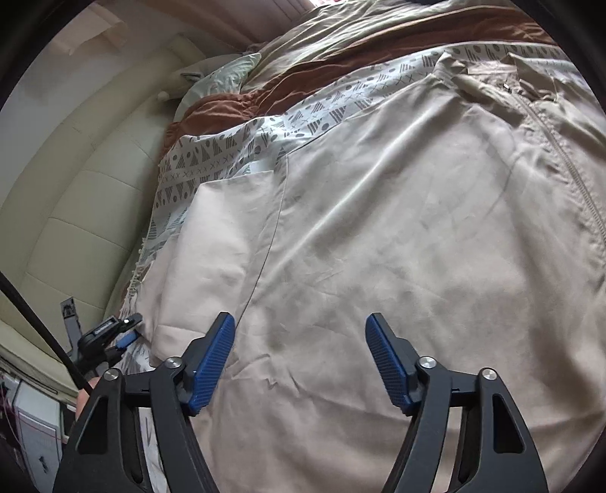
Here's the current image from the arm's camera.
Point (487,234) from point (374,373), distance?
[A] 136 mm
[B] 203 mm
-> A
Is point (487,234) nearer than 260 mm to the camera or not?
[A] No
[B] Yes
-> B
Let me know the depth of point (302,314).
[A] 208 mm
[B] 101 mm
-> A
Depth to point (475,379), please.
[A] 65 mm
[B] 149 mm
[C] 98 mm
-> A
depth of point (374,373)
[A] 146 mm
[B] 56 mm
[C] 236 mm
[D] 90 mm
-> A
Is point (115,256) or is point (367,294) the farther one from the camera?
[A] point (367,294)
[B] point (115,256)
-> B
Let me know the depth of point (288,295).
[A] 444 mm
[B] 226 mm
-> B
